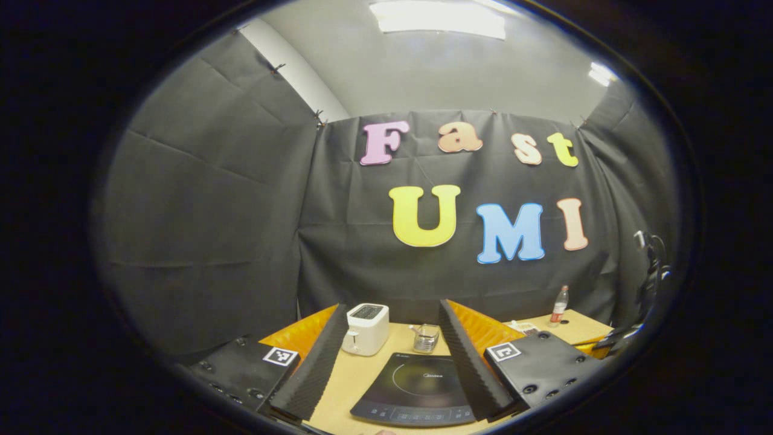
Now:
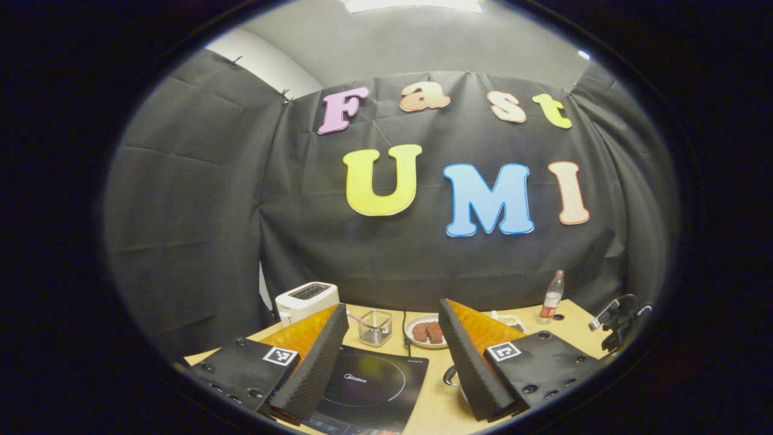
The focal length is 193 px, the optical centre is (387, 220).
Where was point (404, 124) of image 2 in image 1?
[443, 164]
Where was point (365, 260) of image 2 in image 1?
[408, 283]
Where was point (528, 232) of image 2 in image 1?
[540, 258]
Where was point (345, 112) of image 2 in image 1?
[387, 146]
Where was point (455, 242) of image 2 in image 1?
[484, 268]
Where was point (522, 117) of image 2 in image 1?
[538, 159]
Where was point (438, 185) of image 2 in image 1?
[471, 221]
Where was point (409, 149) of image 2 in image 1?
[449, 189]
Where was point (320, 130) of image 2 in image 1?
[362, 161]
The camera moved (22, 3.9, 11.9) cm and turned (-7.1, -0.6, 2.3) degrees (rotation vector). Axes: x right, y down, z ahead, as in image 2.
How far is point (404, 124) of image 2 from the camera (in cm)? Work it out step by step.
Match in image 1: (443, 164)
Lens distortion: too large to triangulate
Depth by eye ~ 82.7 cm
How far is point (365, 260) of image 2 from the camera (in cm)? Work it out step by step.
Match in image 1: (408, 283)
Lens distortion: too large to triangulate
Depth by eye ~ 81.7 cm
